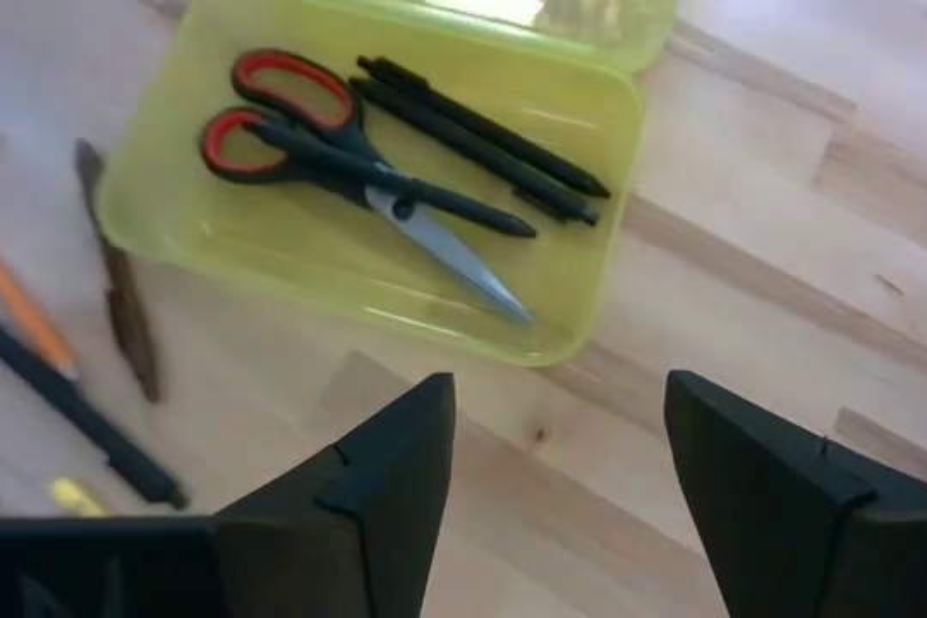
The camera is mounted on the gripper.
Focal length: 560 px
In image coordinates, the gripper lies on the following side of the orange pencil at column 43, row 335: right.
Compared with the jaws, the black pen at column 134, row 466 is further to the left in the image.
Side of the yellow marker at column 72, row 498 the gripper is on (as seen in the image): right
